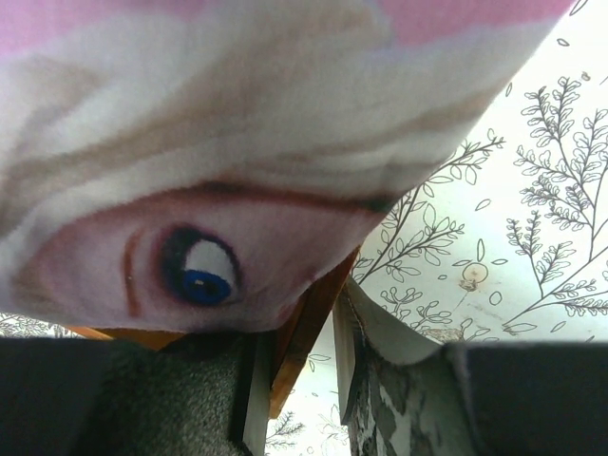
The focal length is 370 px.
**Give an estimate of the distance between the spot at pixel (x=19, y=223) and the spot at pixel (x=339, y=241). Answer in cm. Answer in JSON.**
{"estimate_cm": 5.4}

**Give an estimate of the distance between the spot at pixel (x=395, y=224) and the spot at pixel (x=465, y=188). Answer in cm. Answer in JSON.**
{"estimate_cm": 2.7}

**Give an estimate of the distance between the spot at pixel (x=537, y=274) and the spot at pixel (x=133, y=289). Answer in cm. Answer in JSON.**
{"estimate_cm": 13.3}

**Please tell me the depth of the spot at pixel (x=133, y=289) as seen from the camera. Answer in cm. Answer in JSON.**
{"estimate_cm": 7.3}

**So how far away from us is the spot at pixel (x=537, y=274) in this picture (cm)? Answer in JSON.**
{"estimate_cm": 13.4}

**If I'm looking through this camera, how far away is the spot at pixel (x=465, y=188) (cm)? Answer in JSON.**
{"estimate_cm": 12.7}

